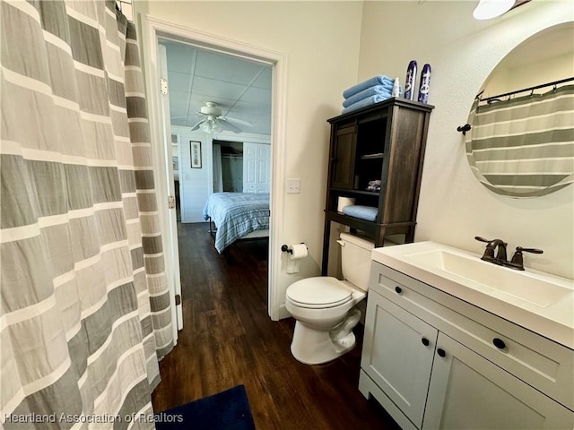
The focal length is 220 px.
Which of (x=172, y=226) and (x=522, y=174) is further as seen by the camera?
(x=172, y=226)

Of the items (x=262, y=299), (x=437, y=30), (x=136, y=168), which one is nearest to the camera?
(x=136, y=168)

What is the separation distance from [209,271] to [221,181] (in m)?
4.17

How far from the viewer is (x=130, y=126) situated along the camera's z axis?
3.44 feet

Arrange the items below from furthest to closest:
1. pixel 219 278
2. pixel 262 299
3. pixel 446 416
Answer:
pixel 219 278 > pixel 262 299 > pixel 446 416

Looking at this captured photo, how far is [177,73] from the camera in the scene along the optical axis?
2539 millimetres

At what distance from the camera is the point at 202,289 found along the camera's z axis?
7.98ft

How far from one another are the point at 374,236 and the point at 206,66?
2.37 m

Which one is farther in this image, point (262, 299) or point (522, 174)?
point (262, 299)

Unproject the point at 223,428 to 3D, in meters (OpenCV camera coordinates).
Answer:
(-0.31, 1.06, 1.11)

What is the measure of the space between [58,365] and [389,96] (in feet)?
5.84

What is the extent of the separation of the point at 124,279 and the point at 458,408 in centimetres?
134

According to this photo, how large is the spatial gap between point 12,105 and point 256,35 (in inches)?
59.5

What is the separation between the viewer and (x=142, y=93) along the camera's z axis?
1069mm

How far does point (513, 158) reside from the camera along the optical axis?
105 centimetres

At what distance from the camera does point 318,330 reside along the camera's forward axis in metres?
1.50

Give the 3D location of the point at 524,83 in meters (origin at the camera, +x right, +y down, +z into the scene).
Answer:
(1.06, -0.59, 1.00)

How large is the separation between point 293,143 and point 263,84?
151 centimetres

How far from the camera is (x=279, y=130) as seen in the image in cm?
167

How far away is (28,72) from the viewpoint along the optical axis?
0.47 meters

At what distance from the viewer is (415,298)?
0.98 meters

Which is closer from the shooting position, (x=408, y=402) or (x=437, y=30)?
(x=408, y=402)

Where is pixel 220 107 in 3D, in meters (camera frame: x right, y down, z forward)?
(-1.09, -1.77, 3.67)
